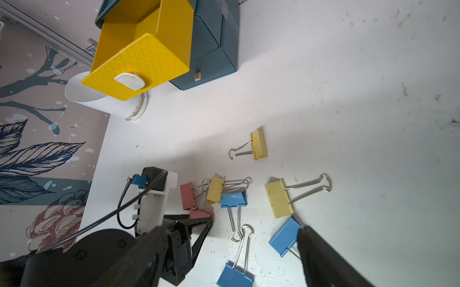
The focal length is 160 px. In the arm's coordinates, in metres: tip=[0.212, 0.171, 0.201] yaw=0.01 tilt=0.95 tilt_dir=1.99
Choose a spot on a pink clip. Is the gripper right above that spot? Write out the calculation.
Pink clip: at (189, 203)
Going straight down, the gripper lands at: (289, 220)
Error right in the picture ~ -0.199 m
Error up in the picture ~ 0.024 m
Picture right, in the arm's axes = (cos(yaw), sin(yaw)) = (cos(0.01), sin(0.01)) = (1.000, 0.010)
Picture up, in the arm's axes = (-sin(yaw), cos(yaw)) = (-0.010, 1.000)
Move = error right * picture right + error up * picture up = -0.199 * (1.000, 0.010) + 0.024 * (-0.010, 1.000) = (-0.199, 0.022) m
Target = tip + move = (0.212, 0.171) + (-0.199, 0.022) = (0.013, 0.193) m
Distance to move = sqrt((-0.199)**2 + 0.022**2) = 0.200 m
Lined up (within 0.02 m)? 0.200 >= 0.02, so no
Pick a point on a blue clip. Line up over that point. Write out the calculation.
Blue clip: at (283, 239)
Going straight down, the gripper lands at: (289, 220)
Error right in the picture ~ -0.011 m
Error up in the picture ~ -0.024 m
Picture right, in the arm's axes = (cos(yaw), sin(yaw)) = (cos(0.01), sin(0.01)) = (1.000, 0.010)
Picture up, in the arm's axes = (-sin(yaw), cos(yaw)) = (-0.010, 1.000)
Move = error right * picture right + error up * picture up = -0.011 * (1.000, 0.010) + (-0.024) * (-0.010, 1.000) = (-0.011, -0.024) m
Target = tip + move = (0.212, 0.171) + (-0.011, -0.024) = (0.201, 0.147) m
Distance to move = sqrt((-0.011)**2 + (-0.024)**2) = 0.026 m
Lined up to begin with (within 0.02 m)? 0.026 >= 0.02, so no
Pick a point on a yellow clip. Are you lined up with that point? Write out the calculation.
Yellow clip: at (259, 152)
Going straight down, the gripper lands at: (289, 220)
Error right in the picture ~ -0.040 m
Error up in the picture ~ 0.105 m
Picture right, in the arm's axes = (cos(yaw), sin(yaw)) = (cos(0.01), sin(0.01)) = (1.000, 0.010)
Picture up, in the arm's axes = (-sin(yaw), cos(yaw)) = (-0.010, 1.000)
Move = error right * picture right + error up * picture up = -0.040 * (1.000, 0.010) + 0.105 * (-0.010, 1.000) = (-0.041, 0.105) m
Target = tip + move = (0.212, 0.171) + (-0.041, 0.105) = (0.171, 0.276) m
Distance to move = sqrt((-0.041)**2 + 0.105**2) = 0.113 m
Lined up (within 0.02 m)? 0.113 >= 0.02, so no
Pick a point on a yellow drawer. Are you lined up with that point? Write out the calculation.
Yellow drawer: at (144, 45)
Going straight down, the gripper lands at: (289, 220)
Error right in the picture ~ -0.115 m
Error up in the picture ~ 0.191 m
Picture right, in the arm's axes = (cos(yaw), sin(yaw)) = (cos(0.01), sin(0.01)) = (1.000, 0.010)
Picture up, in the arm's axes = (-sin(yaw), cos(yaw)) = (-0.010, 1.000)
Move = error right * picture right + error up * picture up = -0.115 * (1.000, 0.010) + 0.191 * (-0.010, 1.000) = (-0.117, 0.190) m
Target = tip + move = (0.212, 0.171) + (-0.117, 0.190) = (0.095, 0.361) m
Distance to move = sqrt((-0.117)**2 + 0.190**2) = 0.223 m
Lined up (within 0.02 m)? 0.223 >= 0.02, so no
